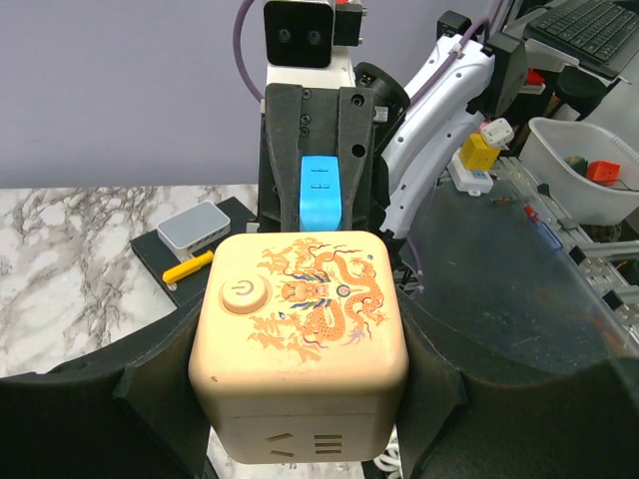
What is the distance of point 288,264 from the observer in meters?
0.120

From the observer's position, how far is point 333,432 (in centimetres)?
11.2

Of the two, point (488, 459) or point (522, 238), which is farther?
point (522, 238)

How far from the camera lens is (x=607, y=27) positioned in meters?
0.625

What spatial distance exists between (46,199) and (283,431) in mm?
770

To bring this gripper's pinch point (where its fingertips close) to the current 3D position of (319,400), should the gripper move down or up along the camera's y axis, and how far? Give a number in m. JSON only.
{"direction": "down", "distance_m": 0.020}

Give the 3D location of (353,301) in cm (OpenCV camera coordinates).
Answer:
(0.9, 1.6, 10.9)

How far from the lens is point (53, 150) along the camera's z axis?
695mm

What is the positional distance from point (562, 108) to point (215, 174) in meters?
2.207

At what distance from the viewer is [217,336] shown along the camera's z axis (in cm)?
10.1

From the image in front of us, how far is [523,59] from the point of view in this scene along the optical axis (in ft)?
1.395

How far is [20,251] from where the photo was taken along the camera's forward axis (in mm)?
612

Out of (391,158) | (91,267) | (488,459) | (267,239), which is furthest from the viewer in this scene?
(91,267)

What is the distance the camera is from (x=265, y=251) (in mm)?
124

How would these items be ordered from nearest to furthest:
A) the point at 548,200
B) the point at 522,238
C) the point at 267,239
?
the point at 267,239
the point at 522,238
the point at 548,200

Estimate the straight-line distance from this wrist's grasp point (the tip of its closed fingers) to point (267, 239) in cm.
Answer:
3.1

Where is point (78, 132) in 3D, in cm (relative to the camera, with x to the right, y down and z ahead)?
(-42.9, -19.7, 68.0)

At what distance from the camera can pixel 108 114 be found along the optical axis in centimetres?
66.9

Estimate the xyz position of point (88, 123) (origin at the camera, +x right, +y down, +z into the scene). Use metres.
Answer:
(-0.408, -0.211, 0.673)

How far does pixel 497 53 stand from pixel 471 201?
507mm

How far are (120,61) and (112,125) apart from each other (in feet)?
0.392

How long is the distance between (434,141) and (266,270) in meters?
0.417

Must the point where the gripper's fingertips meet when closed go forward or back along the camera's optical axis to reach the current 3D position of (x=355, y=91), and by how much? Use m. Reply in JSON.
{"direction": "forward", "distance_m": 0.081}

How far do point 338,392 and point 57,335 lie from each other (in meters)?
0.578

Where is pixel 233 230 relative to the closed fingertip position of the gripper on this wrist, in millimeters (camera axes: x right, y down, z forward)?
(-148, -43, 528)

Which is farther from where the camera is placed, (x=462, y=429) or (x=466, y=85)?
(x=466, y=85)

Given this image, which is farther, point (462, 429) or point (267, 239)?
point (267, 239)
